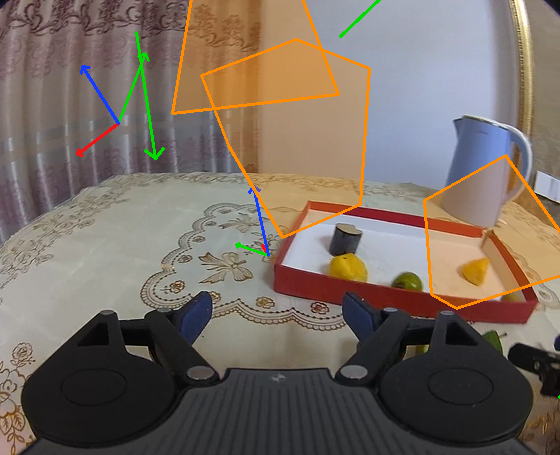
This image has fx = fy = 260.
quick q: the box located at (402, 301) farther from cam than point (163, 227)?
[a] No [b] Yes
[a] No
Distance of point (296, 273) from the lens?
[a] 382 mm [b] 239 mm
[b] 239 mm
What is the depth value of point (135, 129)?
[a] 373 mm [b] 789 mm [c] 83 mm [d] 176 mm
[b] 789 mm
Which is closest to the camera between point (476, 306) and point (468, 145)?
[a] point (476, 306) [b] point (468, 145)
[a] point (476, 306)
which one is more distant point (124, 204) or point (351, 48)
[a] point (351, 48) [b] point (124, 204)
[a] point (351, 48)
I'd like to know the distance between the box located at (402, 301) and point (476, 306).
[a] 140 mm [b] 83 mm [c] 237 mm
[b] 83 mm
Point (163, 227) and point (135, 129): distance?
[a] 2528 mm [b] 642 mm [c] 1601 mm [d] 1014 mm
[b] 642 mm
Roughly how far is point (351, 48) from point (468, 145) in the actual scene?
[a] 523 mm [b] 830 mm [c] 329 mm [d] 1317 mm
[b] 830 mm
